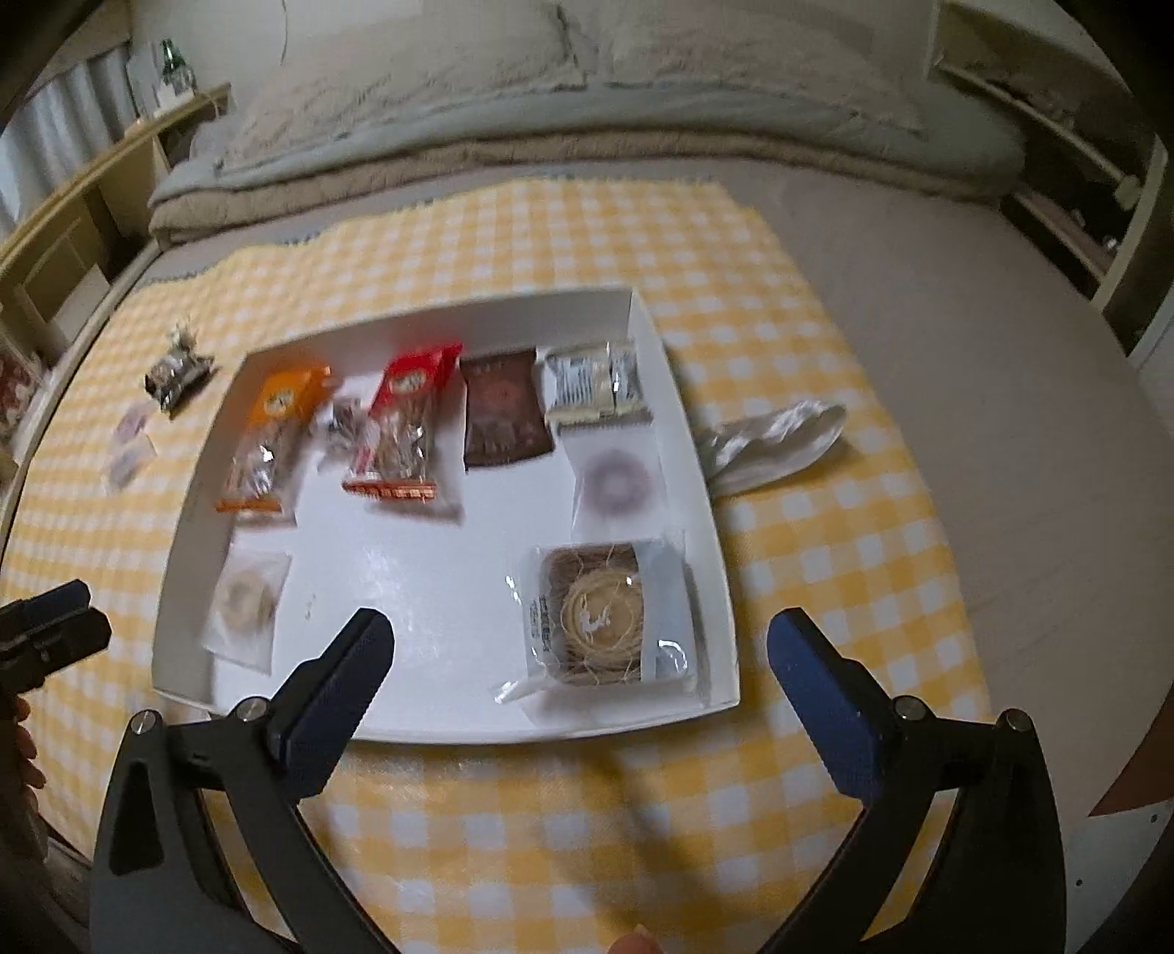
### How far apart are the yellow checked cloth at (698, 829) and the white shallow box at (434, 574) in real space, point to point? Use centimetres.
~18.9 cm

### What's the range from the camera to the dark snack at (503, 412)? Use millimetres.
~277 mm

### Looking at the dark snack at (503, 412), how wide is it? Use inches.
~1.8 in

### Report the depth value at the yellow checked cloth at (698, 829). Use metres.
~0.157 m

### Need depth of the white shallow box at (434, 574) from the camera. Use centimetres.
~23.2 cm

